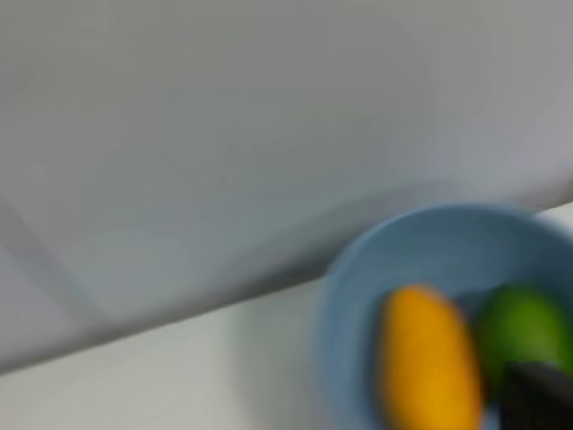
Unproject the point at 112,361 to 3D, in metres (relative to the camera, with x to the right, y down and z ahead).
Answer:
(-0.129, 0.108, 0.532)

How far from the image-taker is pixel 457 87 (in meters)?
0.43

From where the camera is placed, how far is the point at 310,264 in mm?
563

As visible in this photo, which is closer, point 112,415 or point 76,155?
point 76,155

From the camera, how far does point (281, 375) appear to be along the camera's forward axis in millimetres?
518

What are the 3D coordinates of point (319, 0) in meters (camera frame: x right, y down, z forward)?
(0.015, -0.099, 0.340)

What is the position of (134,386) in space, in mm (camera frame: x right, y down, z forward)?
(-110, 124, 521)

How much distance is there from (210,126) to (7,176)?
10.8 cm

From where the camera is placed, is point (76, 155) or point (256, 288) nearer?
point (76, 155)

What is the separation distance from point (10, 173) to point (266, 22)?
152mm

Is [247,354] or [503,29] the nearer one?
[503,29]

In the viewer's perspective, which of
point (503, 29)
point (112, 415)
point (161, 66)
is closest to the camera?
point (161, 66)

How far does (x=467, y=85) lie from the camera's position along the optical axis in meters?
0.43

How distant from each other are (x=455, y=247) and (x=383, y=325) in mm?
76

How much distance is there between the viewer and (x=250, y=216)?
1.572 feet

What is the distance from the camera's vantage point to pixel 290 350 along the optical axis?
52.7 cm

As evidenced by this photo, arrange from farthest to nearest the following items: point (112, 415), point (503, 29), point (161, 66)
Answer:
1. point (112, 415)
2. point (503, 29)
3. point (161, 66)

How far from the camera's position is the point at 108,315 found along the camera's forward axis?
53.4 centimetres

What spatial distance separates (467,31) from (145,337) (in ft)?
1.02

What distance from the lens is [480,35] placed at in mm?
401

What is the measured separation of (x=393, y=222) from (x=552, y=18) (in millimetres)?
153

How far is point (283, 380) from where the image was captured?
0.52 meters

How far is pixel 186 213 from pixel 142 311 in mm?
129
